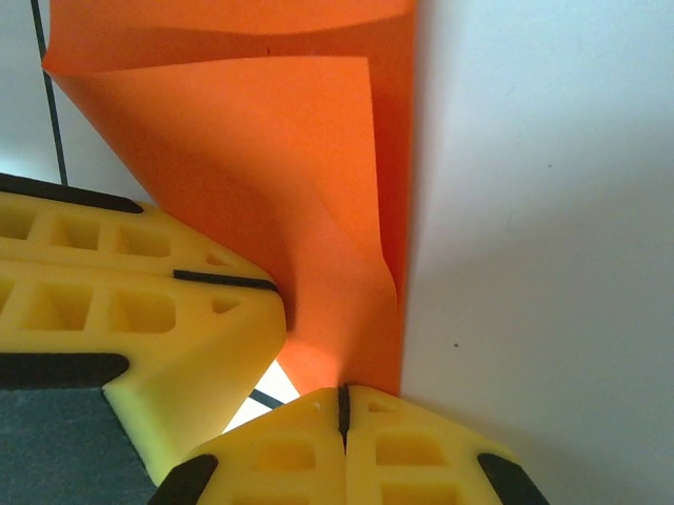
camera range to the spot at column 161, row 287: 75 millimeters
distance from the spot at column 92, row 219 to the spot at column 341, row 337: 56 millimeters
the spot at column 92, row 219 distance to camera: 84 millimeters
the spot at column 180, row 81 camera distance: 85 millimeters
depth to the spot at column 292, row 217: 83 millimeters
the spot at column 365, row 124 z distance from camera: 69 millimeters
